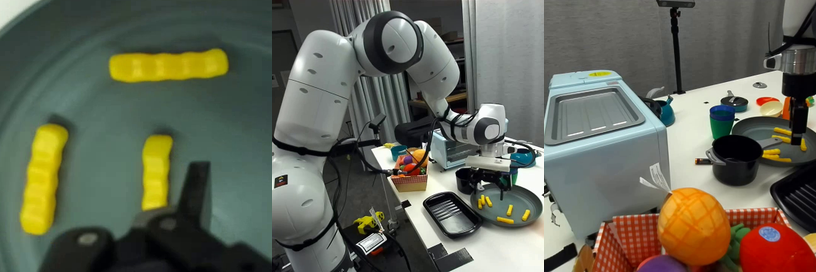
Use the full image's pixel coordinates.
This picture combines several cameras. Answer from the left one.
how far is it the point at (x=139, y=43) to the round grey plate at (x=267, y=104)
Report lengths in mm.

65 millimeters

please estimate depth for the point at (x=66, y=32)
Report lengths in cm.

20.5 centimeters

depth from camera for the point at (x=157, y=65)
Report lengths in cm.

20.9 centimeters

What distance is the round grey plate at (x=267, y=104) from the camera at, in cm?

21.2 centimeters

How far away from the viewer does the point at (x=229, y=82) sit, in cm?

21.4 centimeters

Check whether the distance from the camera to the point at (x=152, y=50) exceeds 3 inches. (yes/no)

yes

